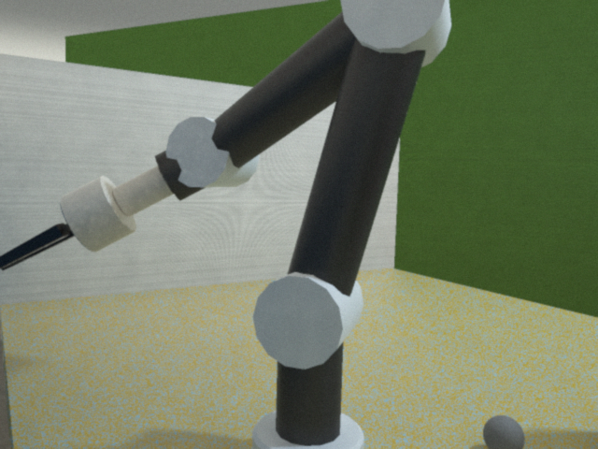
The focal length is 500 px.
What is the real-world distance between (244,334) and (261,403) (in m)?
0.296

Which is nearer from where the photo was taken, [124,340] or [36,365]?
[36,365]

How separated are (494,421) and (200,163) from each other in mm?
453

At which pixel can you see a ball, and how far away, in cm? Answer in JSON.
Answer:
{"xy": [503, 433], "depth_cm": 53.2}

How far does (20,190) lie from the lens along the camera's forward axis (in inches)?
43.88

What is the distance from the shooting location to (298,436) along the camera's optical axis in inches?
19.44

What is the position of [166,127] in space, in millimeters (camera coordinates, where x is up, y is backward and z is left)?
(246, -1274, 337)

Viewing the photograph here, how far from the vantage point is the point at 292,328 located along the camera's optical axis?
47.1 cm

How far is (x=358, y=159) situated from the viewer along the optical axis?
0.455 metres

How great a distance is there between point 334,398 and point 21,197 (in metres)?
0.931

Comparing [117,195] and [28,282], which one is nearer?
[117,195]

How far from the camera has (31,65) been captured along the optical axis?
1104mm

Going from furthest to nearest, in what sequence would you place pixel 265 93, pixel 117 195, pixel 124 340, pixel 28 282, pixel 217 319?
1. pixel 28 282
2. pixel 217 319
3. pixel 124 340
4. pixel 117 195
5. pixel 265 93

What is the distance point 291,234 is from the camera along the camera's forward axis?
1.500 meters

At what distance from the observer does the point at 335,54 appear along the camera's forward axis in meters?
0.480

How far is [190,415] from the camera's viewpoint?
622 millimetres

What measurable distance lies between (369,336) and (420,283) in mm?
557

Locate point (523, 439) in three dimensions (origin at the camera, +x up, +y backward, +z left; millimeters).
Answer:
(-230, -536, -241)
